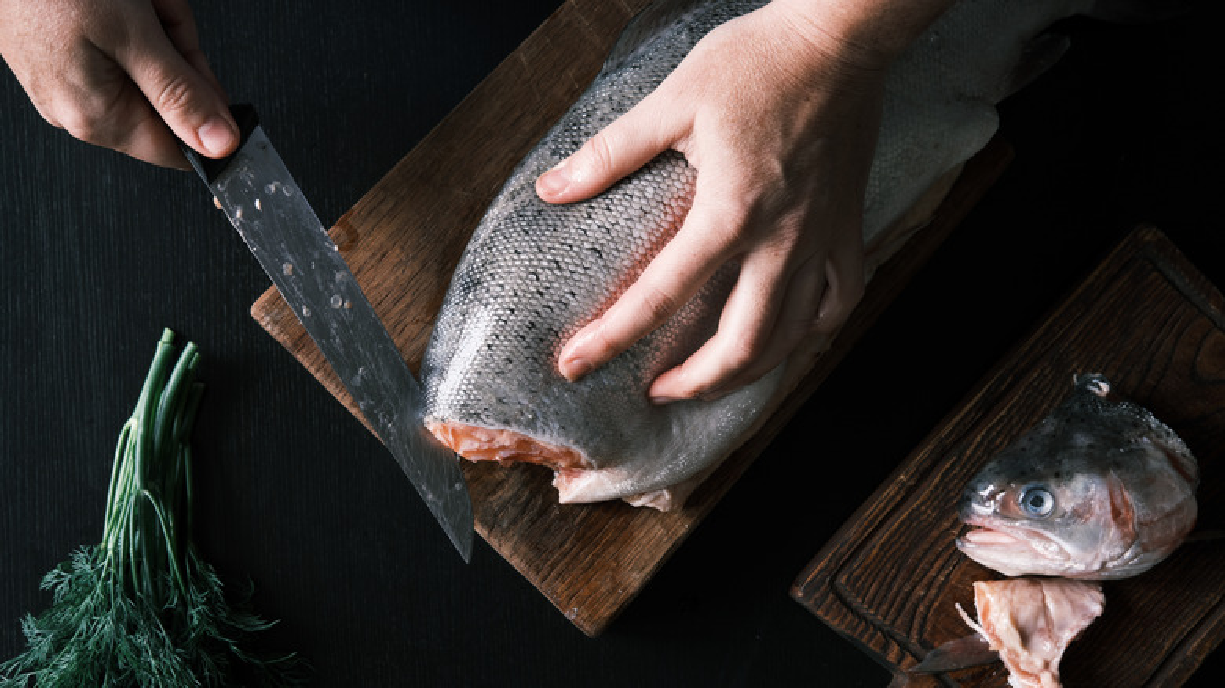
Find the distance between the kitchen knife and the camera. Measure in metres.
Answer: 0.694 m.
